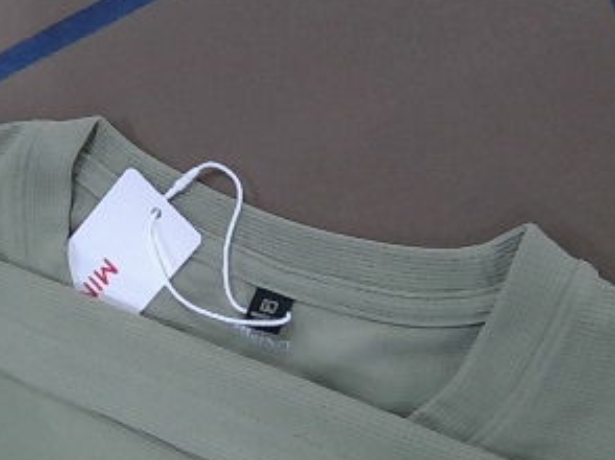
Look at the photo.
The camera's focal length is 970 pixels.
> More than 50 cm between the camera and pixel (534, 446)? True or false?
False.
> In this picture, how far from the camera is pixel (511, 331) in cm? Roughly is fine.
33 cm.
> Say the depth of pixel (314, 335). [cm] Roughly is fine.
34 cm.
